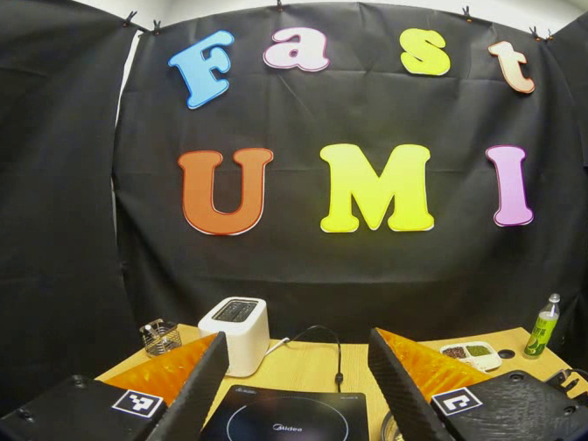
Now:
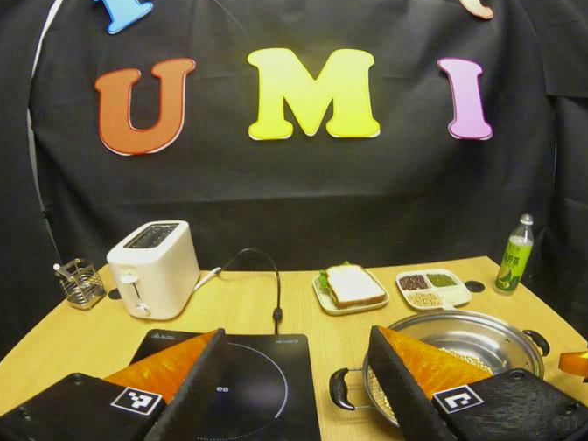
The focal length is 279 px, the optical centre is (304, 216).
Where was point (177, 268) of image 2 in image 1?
[256, 338]
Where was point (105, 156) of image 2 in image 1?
[187, 231]
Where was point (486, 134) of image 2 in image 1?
[526, 219]
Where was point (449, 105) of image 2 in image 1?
[495, 194]
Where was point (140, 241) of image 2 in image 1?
[224, 313]
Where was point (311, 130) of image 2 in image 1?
[374, 225]
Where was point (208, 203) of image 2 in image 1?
[281, 284]
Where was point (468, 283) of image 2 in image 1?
[501, 351]
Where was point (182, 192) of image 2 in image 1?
[258, 272]
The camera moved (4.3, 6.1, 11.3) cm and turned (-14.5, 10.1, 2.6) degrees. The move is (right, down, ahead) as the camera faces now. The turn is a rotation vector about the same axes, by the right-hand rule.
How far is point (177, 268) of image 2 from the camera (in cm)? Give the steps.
Match in image 1: (256, 338)
Lens distortion: too large to triangulate
Estimated depth ≈ 49.8 cm
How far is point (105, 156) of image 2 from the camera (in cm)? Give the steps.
Match in image 1: (187, 231)
Lens distortion: too large to triangulate
Estimated depth ≈ 60.5 cm
